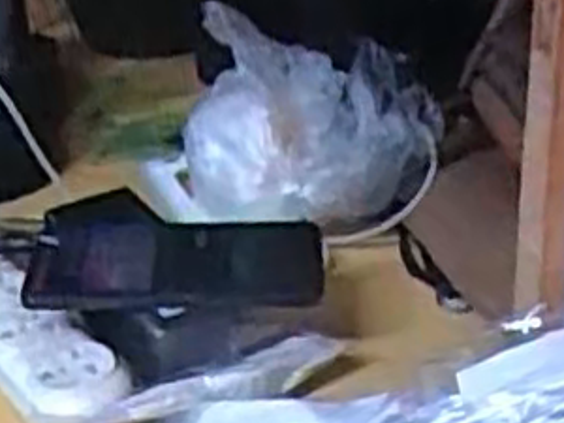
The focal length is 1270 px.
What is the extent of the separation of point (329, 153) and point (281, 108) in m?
0.04

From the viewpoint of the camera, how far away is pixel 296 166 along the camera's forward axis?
761mm

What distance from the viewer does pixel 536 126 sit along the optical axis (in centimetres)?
52.1

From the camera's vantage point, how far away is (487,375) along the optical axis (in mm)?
546

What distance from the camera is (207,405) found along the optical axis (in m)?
0.64

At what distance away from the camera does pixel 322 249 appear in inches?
29.58

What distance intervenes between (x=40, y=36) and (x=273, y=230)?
36.2 centimetres

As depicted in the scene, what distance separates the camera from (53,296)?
67.8 centimetres

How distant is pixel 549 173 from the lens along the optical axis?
52.5 cm

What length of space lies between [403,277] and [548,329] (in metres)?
0.23

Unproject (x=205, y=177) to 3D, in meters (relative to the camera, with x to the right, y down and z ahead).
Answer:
(-0.048, -0.021, 0.790)

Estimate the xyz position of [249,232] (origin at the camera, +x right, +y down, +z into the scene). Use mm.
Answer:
(-19, 12, 722)

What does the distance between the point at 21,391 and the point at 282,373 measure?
5.41 inches

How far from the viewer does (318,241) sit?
0.75m

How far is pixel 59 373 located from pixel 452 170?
0.873 feet

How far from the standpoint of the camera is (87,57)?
1.03m

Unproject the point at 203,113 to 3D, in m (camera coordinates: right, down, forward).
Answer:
(-0.051, -0.063, 0.823)
